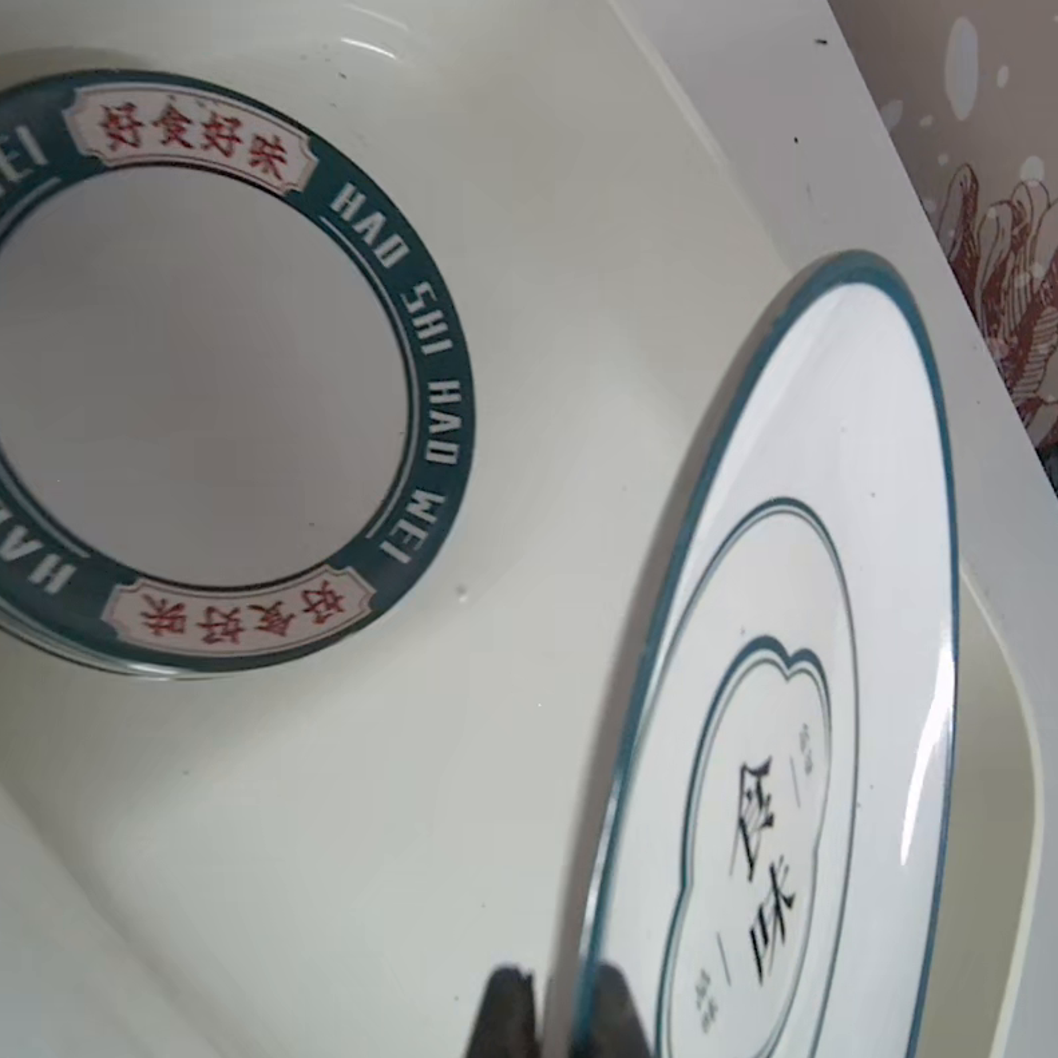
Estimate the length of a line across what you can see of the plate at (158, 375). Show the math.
True size ≈ 17.9 cm
Edges: (157, 72), (157, 672)
Apparent size = 672 − 72 = 600 px
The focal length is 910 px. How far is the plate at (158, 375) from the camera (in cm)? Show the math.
Depth = focal length × true size ÷ apparent size = 910 × 17.9 ÷ 600 = 27.1 cm
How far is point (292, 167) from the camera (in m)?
0.32
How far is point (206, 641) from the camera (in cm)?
25.8
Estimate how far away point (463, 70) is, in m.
0.40
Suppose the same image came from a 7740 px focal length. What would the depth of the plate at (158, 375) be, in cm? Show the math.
Depth = focal length × true size ÷ apparent size = 7740 × 17.9 ÷ 600 = 230.9 cm
